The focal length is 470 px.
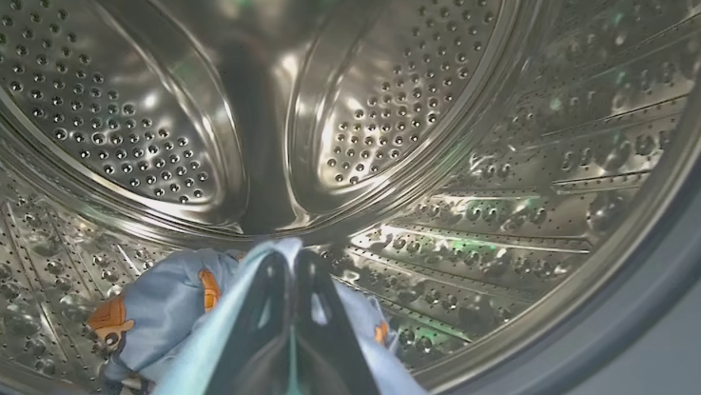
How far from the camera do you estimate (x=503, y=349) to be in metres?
0.240

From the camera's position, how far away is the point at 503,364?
23.7 centimetres

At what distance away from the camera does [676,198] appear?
0.176 meters

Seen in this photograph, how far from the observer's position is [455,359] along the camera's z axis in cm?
25.6

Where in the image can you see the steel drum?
(96,86)

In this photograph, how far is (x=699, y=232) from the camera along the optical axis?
16.9 centimetres

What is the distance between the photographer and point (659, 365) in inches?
7.10
